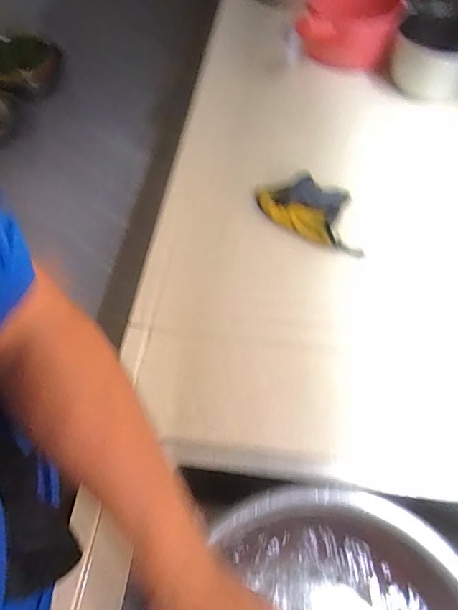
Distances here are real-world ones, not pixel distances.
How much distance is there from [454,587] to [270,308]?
37.6cm

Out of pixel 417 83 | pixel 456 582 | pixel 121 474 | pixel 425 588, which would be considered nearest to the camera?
pixel 121 474

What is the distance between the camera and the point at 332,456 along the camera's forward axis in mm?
531

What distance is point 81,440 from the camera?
12.54 inches

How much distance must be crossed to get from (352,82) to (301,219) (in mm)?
486

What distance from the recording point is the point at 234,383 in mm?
592

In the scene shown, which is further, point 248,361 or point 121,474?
point 248,361

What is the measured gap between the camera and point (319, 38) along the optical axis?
3.043ft

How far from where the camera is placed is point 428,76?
2.866ft

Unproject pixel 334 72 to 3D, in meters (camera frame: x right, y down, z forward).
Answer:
(0.242, -0.535, 0.995)

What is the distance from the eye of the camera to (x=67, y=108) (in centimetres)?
202.1

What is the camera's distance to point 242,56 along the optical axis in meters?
1.159

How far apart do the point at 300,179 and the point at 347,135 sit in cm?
40.6

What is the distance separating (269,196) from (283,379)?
0.314 metres

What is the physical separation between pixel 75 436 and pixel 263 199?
518 millimetres

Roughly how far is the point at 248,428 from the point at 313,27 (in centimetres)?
83.8

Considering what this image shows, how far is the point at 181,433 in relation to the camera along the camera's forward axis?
550 millimetres

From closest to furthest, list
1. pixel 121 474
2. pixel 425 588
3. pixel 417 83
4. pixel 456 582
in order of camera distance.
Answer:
pixel 121 474
pixel 456 582
pixel 425 588
pixel 417 83

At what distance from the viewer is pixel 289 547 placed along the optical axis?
54.1 centimetres

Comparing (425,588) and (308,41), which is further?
(308,41)

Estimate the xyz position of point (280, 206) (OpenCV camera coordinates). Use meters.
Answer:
(0.084, -0.161, 0.715)

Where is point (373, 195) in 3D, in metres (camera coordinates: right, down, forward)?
(0.346, -0.261, 1.037)

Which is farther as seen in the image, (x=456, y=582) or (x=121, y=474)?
(x=456, y=582)
